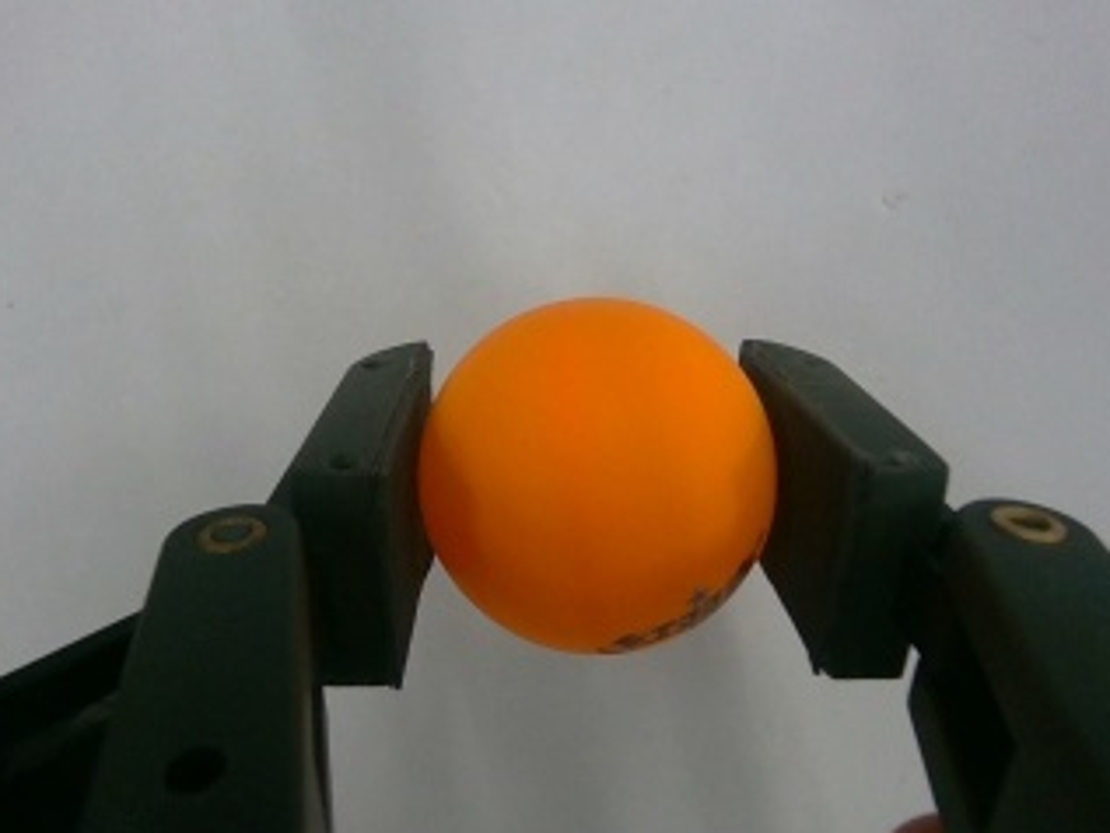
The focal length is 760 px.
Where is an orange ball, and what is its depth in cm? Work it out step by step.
Pixel: (597, 453)
Edges: (421, 474), (775, 474)
Size in pixels = 775 − 421 = 354 px
Actual size ≈ 4.1 cm
Depth = focal length × actual size ÷ size in pixels = 760 × 4.1 ÷ 354 = 8.8 cm
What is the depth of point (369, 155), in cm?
15.7
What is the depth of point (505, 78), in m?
0.155
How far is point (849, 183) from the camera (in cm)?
14.6
